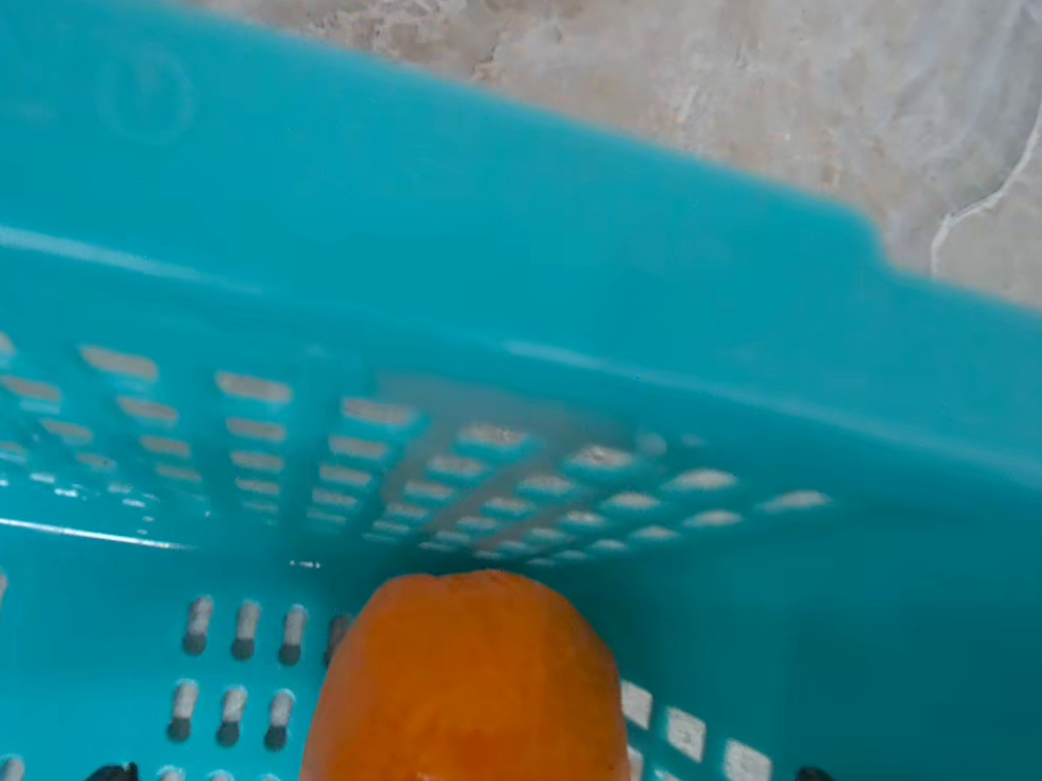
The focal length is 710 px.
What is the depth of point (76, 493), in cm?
11.9
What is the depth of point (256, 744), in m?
0.140
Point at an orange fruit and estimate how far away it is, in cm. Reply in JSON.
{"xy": [464, 765], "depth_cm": 10.3}
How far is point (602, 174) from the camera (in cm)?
4.9
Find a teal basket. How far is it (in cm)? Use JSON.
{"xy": [908, 338], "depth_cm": 5.3}
